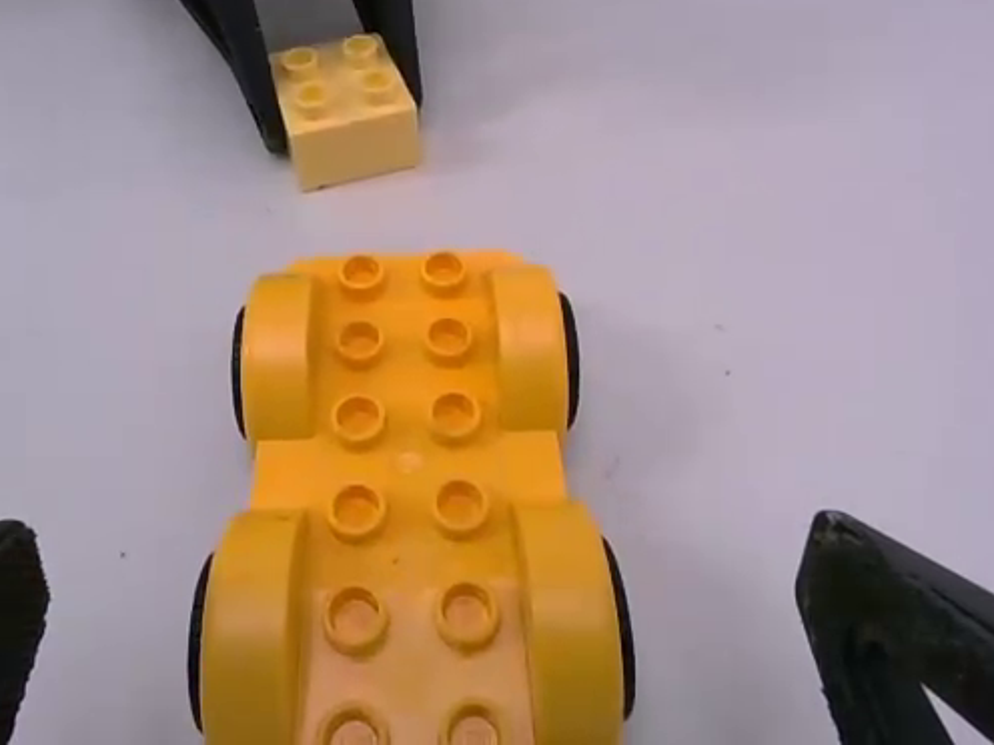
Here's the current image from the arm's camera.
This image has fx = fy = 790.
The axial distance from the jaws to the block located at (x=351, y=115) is 0.119 m.
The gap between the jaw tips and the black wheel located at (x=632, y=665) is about 0.039 m.
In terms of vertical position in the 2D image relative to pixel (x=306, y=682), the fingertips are further up.
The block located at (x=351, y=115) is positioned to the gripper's left.
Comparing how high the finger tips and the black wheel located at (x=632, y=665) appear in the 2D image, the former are higher.
